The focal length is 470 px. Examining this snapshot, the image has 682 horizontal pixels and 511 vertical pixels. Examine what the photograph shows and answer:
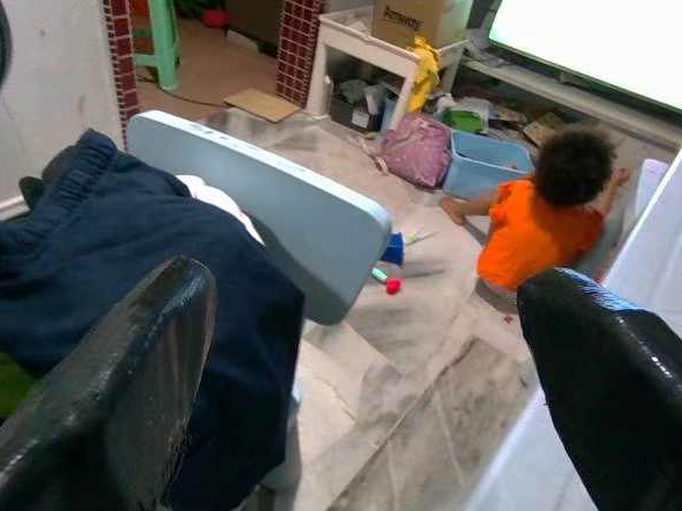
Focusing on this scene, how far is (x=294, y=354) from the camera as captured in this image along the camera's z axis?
0.380m

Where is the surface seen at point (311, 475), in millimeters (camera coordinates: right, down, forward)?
(-53, 404, 850)

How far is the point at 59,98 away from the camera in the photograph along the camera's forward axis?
1.048 m

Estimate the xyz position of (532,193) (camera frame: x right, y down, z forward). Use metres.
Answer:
(0.463, -0.150, 1.129)

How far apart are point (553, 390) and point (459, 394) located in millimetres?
979

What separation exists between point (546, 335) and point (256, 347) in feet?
0.857

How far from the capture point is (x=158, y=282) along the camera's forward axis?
82mm

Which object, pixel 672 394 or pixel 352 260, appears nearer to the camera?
pixel 672 394

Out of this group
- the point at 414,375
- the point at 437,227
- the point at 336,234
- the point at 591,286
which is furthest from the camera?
the point at 437,227

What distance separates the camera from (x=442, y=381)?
3.351 feet

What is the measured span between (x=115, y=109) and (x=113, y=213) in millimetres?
966

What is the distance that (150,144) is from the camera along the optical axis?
0.550 meters

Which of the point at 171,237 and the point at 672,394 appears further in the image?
the point at 171,237

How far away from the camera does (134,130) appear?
21.83 inches

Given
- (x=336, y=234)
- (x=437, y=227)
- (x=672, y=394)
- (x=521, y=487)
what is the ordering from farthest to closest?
(x=437, y=227)
(x=336, y=234)
(x=521, y=487)
(x=672, y=394)

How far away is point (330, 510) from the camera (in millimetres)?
819

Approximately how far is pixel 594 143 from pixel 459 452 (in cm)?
70.5

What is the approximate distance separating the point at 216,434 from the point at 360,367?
71.8 centimetres

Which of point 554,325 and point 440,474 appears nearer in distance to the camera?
point 554,325

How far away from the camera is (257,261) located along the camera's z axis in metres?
0.343

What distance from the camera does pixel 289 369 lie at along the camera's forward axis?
0.374 meters

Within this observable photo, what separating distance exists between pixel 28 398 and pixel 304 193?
1.411 feet

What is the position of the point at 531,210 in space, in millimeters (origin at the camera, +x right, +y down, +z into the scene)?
(459, -107, 1124)
